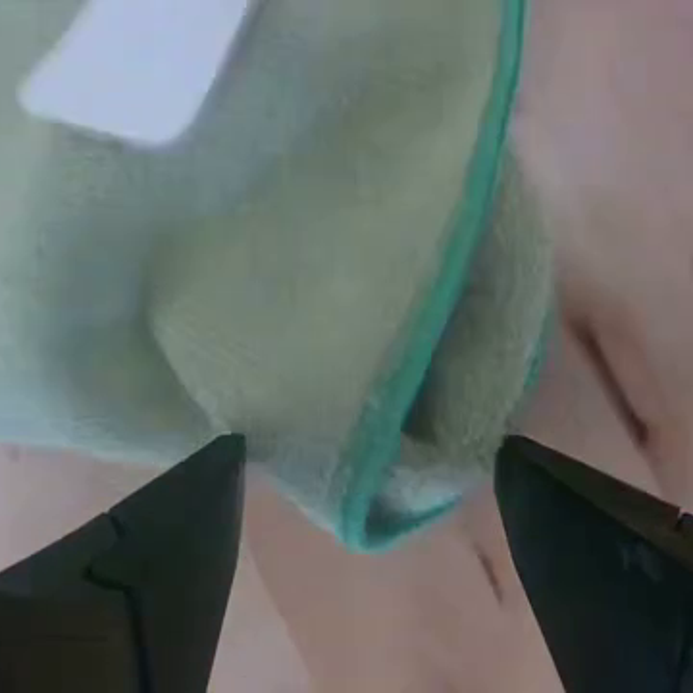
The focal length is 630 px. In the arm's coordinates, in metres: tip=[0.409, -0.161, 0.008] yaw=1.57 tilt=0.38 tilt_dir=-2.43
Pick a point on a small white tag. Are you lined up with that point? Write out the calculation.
Small white tag: pixel (122, 79)
Spot straight below the gripper: (381, 440)
Gap right in the picture ≈ -0.056 m
Gap up in the picture ≈ 0.074 m
Picture right, in the arm's axes = (cos(yaw), sin(yaw)) = (cos(1.57), sin(1.57)) = (0.001, 1.000)
Picture up, in the arm's axes = (-sin(yaw), cos(yaw)) = (-1.000, 0.001)
Move = gap right · picture right + gap up · picture up = -0.056 · (0.001, 1.000) + 0.074 · (-1.000, 0.001) = (-0.074, -0.056) m
Goal = tip + move = (0.409, -0.161) + (-0.074, -0.056) = (0.335, -0.217) m
Length of the move = √((-0.074)² + (-0.056)²) = 0.093 m
Lined up (within 0.02 m)? 0.093 ≥ 0.02, so no
